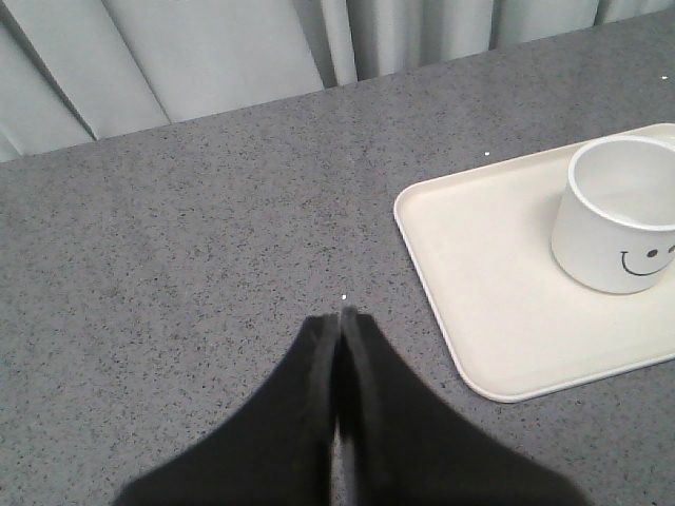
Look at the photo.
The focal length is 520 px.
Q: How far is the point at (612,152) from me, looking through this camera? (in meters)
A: 0.394 meters
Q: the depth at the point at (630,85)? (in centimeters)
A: 56.6 centimeters
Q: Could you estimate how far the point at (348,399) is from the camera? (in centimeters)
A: 9.9 centimeters
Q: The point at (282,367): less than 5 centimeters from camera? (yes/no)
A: no
